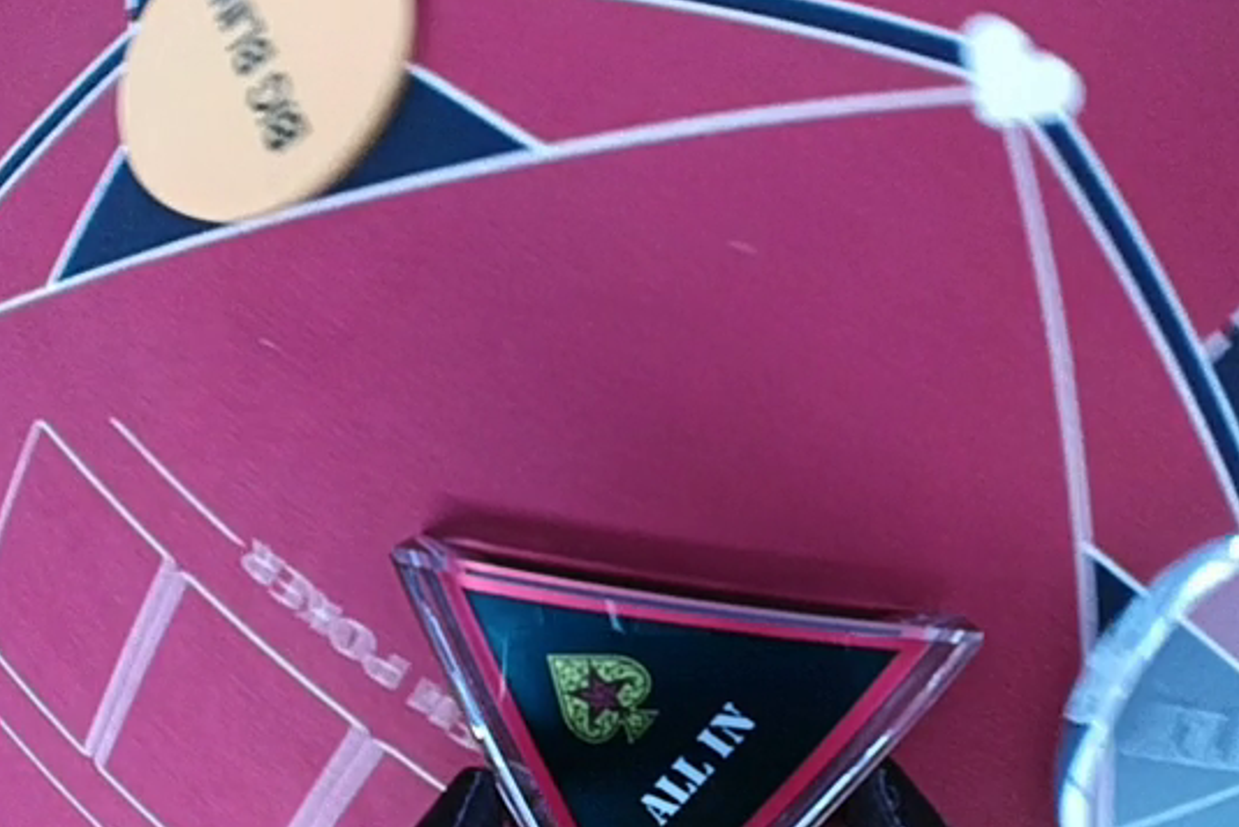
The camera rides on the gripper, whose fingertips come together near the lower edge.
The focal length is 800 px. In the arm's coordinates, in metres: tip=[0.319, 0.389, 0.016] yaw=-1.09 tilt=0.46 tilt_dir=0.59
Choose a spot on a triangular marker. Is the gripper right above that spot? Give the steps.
Triangular marker: at (677, 742)
Where the gripper would land: (677, 804)
Error right in the image: about 0.000 m
Error up in the image: about 0.011 m
Image right, in the arm's axes = (cos(yaw), sin(yaw)) = (cos(-1.09), sin(-1.09)) = (0.462, -0.887)
Image up, in the arm's axes = (-sin(yaw), cos(yaw)) = (0.887, 0.462)
Move = error right * image right + error up * image up = 0.000 * (0.462, -0.887) + 0.011 * (0.887, 0.462) = (0.010, 0.005) m
New position = tip + move = (0.319, 0.389) + (0.010, 0.005) = (0.329, 0.394) m
Distance to move = sqrt(0.010^2 + 0.005^2) = 0.011 m
Lined up (within 0.02 m)? 0.011 < 0.02, so yes
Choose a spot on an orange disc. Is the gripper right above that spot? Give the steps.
Orange disc: at (267, 59)
Where the gripper would land: (677, 804)
Error right in the image: about -0.056 m
Error up in the image: about 0.100 m
Image right, in the arm's axes = (cos(yaw), sin(yaw)) = (cos(-1.09), sin(-1.09)) = (0.462, -0.887)
Image up, in the arm's axes = (-sin(yaw), cos(yaw)) = (0.887, 0.462)
Move = error right * image right + error up * image up = -0.056 * (0.462, -0.887) + 0.100 * (0.887, 0.462) = (0.063, 0.096) m
New position = tip + move = (0.319, 0.389) + (0.063, 0.096) = (0.382, 0.485) m
Distance to move = sqrt(0.063^2 + 0.096^2) = 0.115 m
Lined up (within 0.02 m)? 0.115 >= 0.02, so no
